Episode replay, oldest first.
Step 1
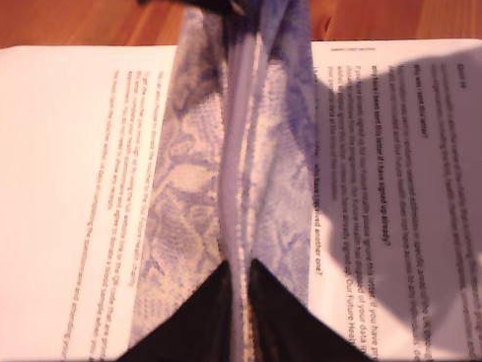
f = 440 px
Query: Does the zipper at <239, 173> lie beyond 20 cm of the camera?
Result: no
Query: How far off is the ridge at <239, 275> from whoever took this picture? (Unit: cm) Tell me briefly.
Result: 11.8 cm or so.
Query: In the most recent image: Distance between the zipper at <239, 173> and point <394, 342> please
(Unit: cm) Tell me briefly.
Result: Roughly 10.8 cm in a straight line.
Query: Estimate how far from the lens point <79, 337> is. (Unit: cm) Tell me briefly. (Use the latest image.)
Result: Roughly 19.7 cm from the viewpoint.
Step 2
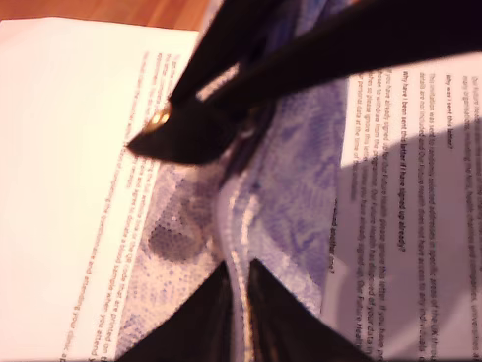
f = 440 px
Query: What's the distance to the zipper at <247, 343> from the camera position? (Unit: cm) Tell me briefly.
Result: About 11.0 cm.
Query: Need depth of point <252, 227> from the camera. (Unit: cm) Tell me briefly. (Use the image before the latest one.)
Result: Depth: 13.0 cm.
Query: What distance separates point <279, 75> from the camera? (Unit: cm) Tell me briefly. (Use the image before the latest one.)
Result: About 14.8 cm from the camera.
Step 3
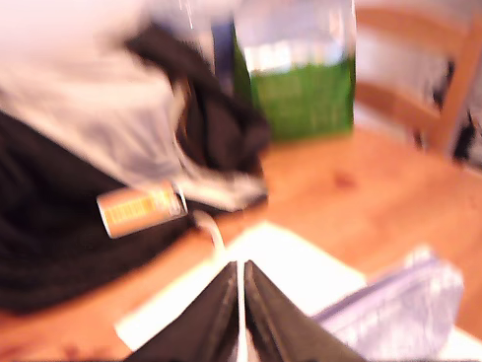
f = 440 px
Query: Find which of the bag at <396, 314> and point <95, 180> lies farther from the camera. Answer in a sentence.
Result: I think point <95, 180>.
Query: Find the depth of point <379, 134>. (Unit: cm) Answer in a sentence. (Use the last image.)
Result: The camera is 72.7 cm from point <379, 134>.
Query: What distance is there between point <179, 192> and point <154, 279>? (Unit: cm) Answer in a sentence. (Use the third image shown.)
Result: That's roughly 13.4 cm.
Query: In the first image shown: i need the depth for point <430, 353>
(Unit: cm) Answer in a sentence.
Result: That's 18.3 cm.
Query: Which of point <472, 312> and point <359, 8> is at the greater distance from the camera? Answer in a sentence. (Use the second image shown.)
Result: The more distant is point <472, 312>.
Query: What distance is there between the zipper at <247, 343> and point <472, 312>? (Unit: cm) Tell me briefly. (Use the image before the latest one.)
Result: Roughly 12.5 cm.
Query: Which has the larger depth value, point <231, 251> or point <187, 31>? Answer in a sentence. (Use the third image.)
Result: Point <187, 31> is the more distant one.
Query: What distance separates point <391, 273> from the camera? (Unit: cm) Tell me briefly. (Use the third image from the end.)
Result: 19.7 cm.
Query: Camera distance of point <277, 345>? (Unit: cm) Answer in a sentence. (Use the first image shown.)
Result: I'd estimate 8.7 cm.
